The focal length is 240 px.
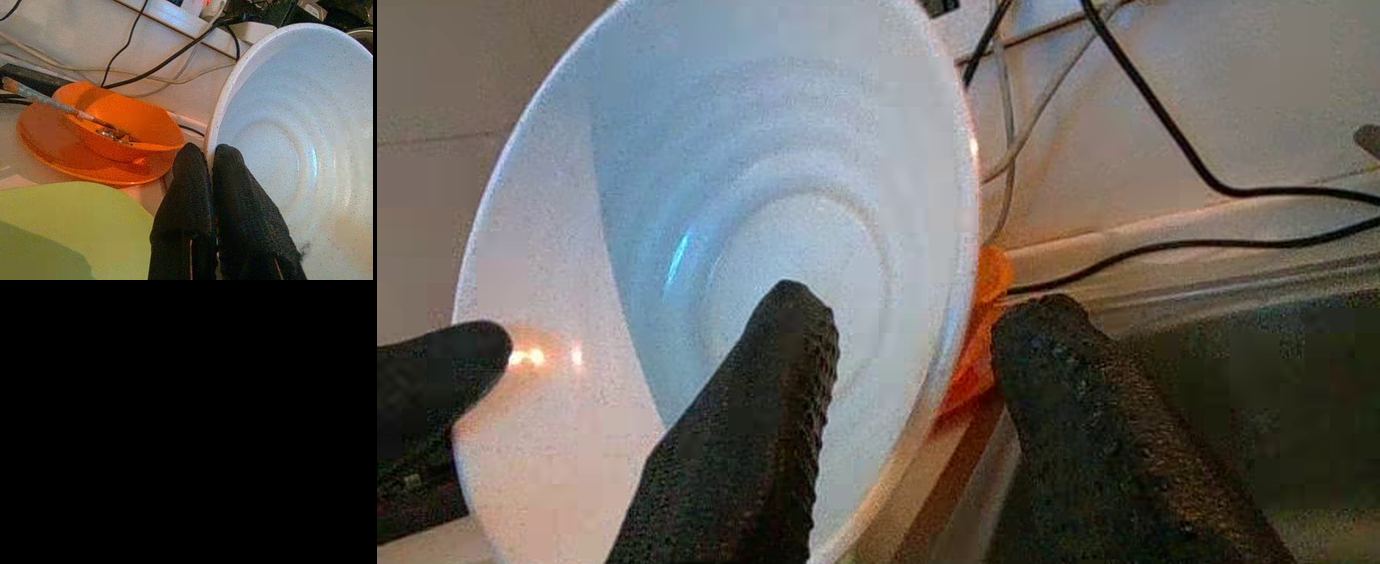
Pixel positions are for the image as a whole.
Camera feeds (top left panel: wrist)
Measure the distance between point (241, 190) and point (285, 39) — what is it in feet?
0.270

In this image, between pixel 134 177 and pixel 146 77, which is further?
pixel 146 77

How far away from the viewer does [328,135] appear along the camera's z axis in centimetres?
16.5

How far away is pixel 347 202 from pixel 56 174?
278mm

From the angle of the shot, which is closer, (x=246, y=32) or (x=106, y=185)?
(x=106, y=185)

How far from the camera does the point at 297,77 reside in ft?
0.475

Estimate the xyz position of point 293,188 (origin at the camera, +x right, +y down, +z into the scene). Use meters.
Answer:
(0.071, 0.032, 0.159)

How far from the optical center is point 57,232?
201mm

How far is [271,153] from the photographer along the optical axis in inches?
5.90

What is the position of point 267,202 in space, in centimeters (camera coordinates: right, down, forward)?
(2.3, 1.7, 6.6)

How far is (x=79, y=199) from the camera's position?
237 millimetres

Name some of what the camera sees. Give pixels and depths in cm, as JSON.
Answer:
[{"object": "orange dish", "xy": [94, 137], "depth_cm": 26.9}]

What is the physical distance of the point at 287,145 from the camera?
0.157 metres

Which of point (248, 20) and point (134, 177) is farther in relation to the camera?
point (248, 20)

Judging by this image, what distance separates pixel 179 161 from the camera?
0.081 m

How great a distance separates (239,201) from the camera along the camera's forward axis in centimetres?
6.6

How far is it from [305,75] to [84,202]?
224mm

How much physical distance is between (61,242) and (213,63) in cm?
42.5
